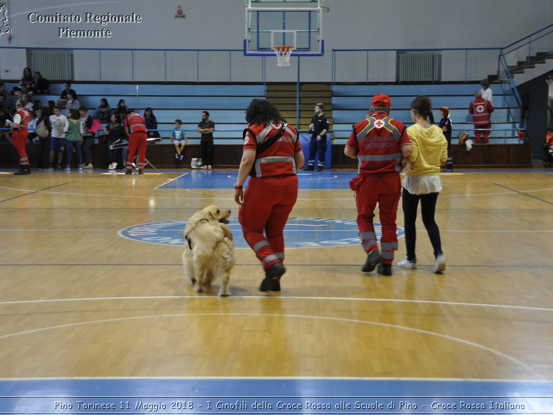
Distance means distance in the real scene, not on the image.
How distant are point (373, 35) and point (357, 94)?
2867 mm

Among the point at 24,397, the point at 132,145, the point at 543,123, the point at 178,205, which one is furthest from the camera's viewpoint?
the point at 543,123

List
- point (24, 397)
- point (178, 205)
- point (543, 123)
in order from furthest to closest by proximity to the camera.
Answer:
point (543, 123) → point (178, 205) → point (24, 397)

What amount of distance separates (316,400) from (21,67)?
25.0m

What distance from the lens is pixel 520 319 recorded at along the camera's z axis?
4619 mm

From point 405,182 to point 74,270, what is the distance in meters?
3.53

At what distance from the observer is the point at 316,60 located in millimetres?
24657

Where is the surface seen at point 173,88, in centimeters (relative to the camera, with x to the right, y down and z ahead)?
(-407, -472, 2393)

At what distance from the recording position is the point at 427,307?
4934 millimetres

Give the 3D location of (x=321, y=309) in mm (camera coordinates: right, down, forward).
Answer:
(368, 837, 4915)

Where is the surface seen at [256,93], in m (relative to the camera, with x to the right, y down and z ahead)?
(-0.79, -4.50, 23.84)

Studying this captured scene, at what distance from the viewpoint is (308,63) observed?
24.7 metres

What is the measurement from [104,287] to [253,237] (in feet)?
4.89

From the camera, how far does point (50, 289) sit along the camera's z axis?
18.2ft

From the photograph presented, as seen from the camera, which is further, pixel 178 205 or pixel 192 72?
pixel 192 72

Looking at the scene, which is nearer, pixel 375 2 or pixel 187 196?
pixel 187 196

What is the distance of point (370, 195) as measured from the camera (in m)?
5.93

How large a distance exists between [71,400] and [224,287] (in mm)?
2114

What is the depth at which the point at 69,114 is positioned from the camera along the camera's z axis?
1863 cm

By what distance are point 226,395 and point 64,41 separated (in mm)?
24349

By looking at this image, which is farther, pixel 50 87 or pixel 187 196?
pixel 50 87

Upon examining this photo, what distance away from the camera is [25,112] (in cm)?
1696

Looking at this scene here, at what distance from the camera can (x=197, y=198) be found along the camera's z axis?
38.8ft
